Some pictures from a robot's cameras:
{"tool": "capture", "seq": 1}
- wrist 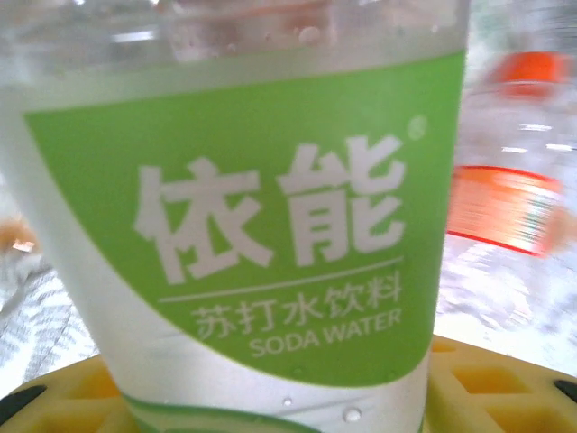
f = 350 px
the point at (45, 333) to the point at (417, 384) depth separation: 11.0 cm
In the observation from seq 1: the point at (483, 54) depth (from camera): 22.4 cm
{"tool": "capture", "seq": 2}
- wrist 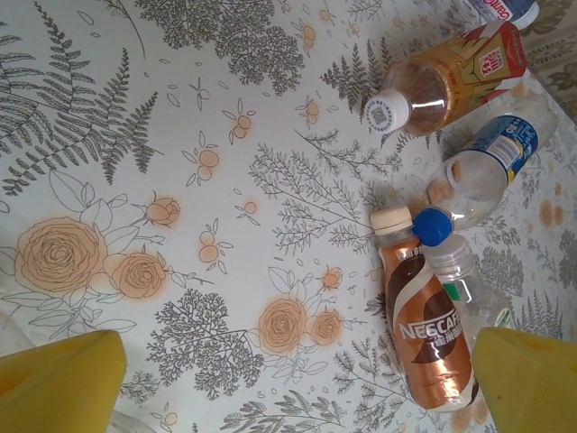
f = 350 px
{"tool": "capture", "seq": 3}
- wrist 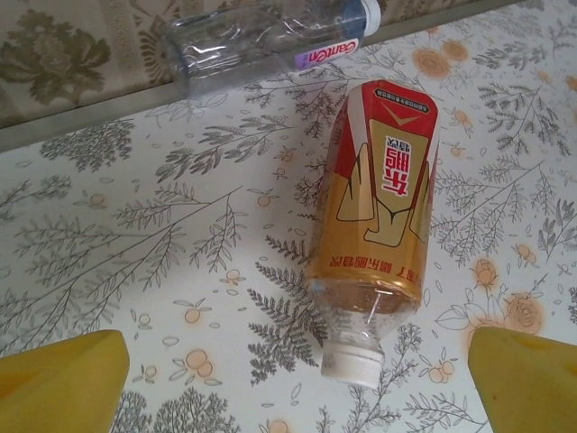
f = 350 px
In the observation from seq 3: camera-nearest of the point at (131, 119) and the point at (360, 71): the point at (131, 119)
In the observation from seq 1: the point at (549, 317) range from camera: 29.1 cm
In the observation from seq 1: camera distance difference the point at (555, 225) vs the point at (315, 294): 22.0 cm
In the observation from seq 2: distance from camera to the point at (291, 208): 26.2 cm
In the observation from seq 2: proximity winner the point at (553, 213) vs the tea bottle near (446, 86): the tea bottle near (446, 86)
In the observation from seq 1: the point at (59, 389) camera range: 6.2 cm
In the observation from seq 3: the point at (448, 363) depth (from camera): 22.8 cm
